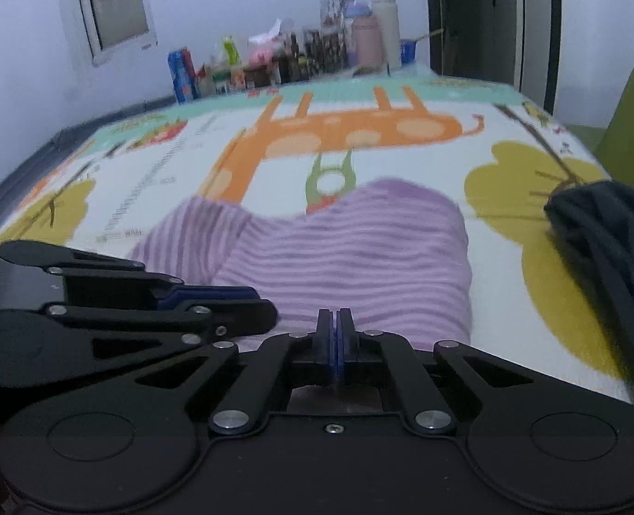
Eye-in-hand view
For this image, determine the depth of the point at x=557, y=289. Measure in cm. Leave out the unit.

21.8

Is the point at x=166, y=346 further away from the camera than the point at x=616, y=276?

No.

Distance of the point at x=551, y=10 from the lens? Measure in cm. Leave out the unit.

107.3

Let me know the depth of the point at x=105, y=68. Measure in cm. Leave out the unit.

142.2

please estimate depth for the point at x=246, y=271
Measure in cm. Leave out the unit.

20.4

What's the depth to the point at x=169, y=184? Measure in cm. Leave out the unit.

43.5

